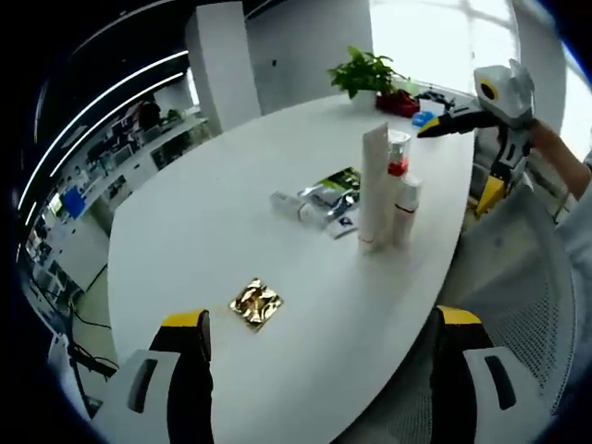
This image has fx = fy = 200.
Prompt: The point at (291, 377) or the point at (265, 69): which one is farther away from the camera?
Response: The point at (265, 69)

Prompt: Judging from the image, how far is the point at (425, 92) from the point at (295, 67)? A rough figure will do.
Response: Around 200cm

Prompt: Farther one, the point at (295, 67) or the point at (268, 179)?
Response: The point at (295, 67)

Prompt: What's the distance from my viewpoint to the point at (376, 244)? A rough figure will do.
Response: Around 28cm

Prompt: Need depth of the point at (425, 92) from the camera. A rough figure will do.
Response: Around 100cm

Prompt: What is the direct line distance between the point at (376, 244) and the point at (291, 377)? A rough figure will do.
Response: Around 22cm

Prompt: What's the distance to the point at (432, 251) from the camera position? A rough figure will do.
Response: Around 28cm

